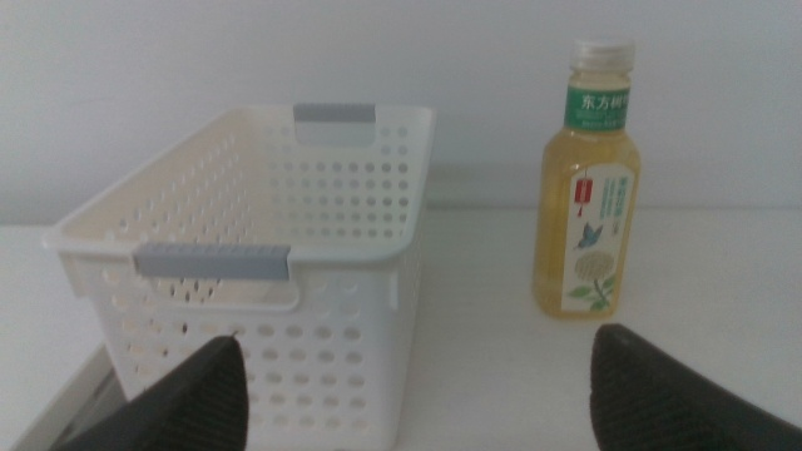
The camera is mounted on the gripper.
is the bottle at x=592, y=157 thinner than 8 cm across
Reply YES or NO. YES
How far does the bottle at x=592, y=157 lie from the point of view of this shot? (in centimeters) 37.0 cm
